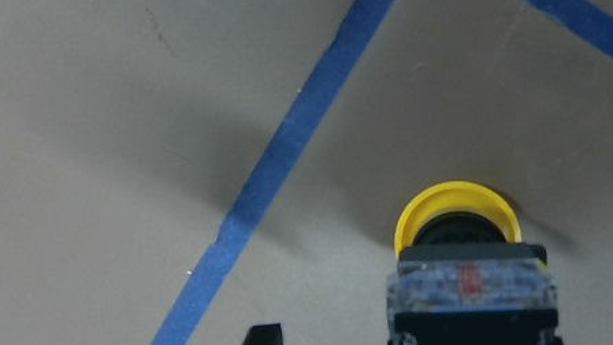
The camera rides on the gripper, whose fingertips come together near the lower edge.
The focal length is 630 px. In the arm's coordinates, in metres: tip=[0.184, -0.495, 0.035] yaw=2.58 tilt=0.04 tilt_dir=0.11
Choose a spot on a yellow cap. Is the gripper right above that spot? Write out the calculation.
Yellow cap: at (452, 195)
Where the gripper would land: (448, 342)
Gap right in the picture ≈ 0.002 m
Gap up in the picture ≈ 0.029 m
Picture right, in the arm's axes = (cos(yaw), sin(yaw)) = (cos(2.58), sin(2.58)) = (-0.846, 0.533)
Picture up, in the arm's axes = (-sin(yaw), cos(yaw)) = (-0.533, -0.846)
Move = gap right · picture right + gap up · picture up = 0.002 · (-0.846, 0.533) + 0.029 · (-0.533, -0.846) = (-0.017, -0.023) m
Target = tip + move = (0.184, -0.495) + (-0.017, -0.023) = (0.167, -0.518) m
Length of the move = √((-0.017)² + (-0.023)²) = 0.029 m
Lined up (within 0.02 m)? 0.029 ≥ 0.02, so no
